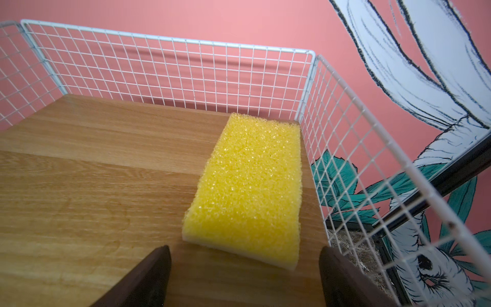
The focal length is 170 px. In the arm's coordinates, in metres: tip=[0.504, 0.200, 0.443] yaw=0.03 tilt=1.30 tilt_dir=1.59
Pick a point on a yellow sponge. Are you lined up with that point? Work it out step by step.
Yellow sponge: at (241, 218)
Where the gripper would land if it went straight down: (241, 257)
Error right in the picture ≈ -0.002 m
Error up in the picture ≈ 0.016 m
Picture right, in the arm's axes = (cos(yaw), sin(yaw)) = (cos(0.03), sin(0.03)) = (1.000, 0.030)
Picture up, in the arm's axes = (-sin(yaw), cos(yaw)) = (-0.030, 1.000)
Move = error right · picture right + error up · picture up = -0.002 · (1.000, 0.030) + 0.016 · (-0.030, 1.000) = (-0.002, 0.016) m
Goal = tip + move = (0.504, 0.200) + (-0.002, 0.016) = (0.502, 0.216) m
Length of the move = √((-0.002)² + 0.016²) = 0.016 m
Lined up (within 0.02 m)? 0.016 < 0.02, so yes
